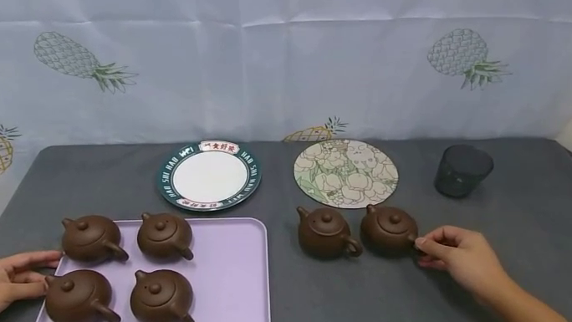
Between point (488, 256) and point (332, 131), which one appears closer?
point (488, 256)

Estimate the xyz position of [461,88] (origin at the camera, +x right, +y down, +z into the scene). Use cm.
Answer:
(30.5, -14.0, 70.2)

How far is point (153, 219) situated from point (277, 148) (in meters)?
0.30

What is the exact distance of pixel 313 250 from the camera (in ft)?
1.84

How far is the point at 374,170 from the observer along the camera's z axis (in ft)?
2.32

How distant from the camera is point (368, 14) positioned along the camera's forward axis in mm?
575

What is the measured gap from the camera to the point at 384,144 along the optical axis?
29.92 inches

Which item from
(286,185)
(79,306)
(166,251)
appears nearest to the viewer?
(79,306)

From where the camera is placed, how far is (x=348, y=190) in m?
0.67

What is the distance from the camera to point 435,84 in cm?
69.0

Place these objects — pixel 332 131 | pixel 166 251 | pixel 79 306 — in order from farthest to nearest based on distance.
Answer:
1. pixel 332 131
2. pixel 166 251
3. pixel 79 306

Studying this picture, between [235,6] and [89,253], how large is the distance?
0.43 m

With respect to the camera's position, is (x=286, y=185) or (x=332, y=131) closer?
(x=286, y=185)

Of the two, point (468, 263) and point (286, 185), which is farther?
point (286, 185)

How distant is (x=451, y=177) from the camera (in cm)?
63.8

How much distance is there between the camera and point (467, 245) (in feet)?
1.63

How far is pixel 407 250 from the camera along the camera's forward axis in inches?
22.32

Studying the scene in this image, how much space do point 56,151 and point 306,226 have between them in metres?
0.52

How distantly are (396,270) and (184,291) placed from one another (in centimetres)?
29.9

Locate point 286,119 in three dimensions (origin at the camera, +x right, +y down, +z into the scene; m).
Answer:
(-0.001, -0.086, 0.727)

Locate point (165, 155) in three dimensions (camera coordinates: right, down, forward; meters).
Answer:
(-0.226, -0.012, 0.704)

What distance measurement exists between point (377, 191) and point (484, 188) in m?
0.18

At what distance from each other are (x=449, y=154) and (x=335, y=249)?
25.1 cm
